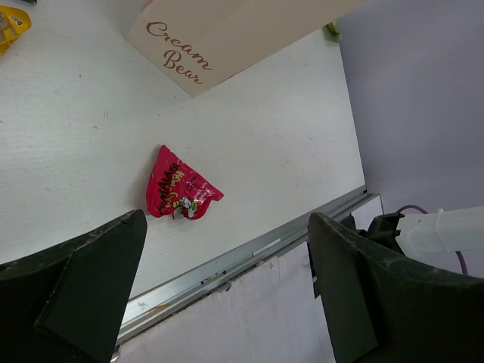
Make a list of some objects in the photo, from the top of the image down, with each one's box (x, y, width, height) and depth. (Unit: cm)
1. cardboard box: [127, 0, 239, 97]; 31.5 cm
2. green object: [326, 20, 14, 16]; 72.7 cm
3. red snack packet: [146, 145, 77, 74]; 35.3 cm

